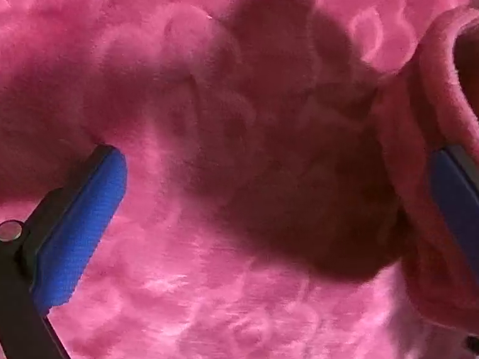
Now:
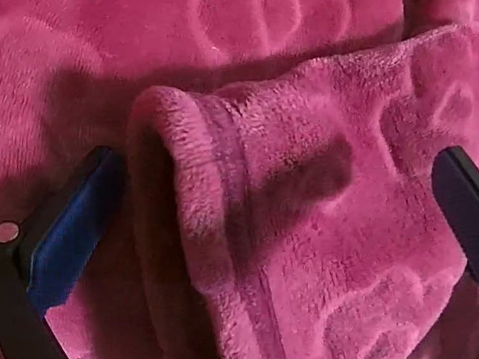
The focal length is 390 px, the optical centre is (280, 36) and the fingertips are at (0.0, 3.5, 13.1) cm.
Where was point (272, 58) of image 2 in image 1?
[356, 69]
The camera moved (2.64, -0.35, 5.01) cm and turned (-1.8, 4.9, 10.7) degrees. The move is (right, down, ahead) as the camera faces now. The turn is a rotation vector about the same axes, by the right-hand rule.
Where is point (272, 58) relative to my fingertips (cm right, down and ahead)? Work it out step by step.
In image 1: (356, 69)
Lens distortion: small
With the camera's turn undone = (356, 69) rotated by (1.8, -4.9, -10.7) degrees = (326, 45)
Shift in x = 326 − 272 = 54 px
Pixels from centre = 326 − 280 = 46 px
Depth = (focal length × move right − pixels from centre × move ahead) ÷ shift = (390 × 2.64 − 46 × 5.01) ÷ 54 = (1029.6 − 230.46) ÷ 54 = 799.14 ÷ 54 = 14.8 cm
Right of the camera = (x − centre x) × depth ÷ focal length = (272 − 280) × 14.8 ÷ 390 = -0.3 cm
Down from the camera = (y − centre y) × depth ÷ focal length = (58 − 36) × 14.8 ÷ 390 = 0.8 cm
From the fingertips = (right, down, depth) − fingertips = (-0.3, 0.8, 14.8) − (0.0, 3.5, 13.1) = (-0.3, -2.7, 1.7) cm
Is that point where the fingertips would close? no
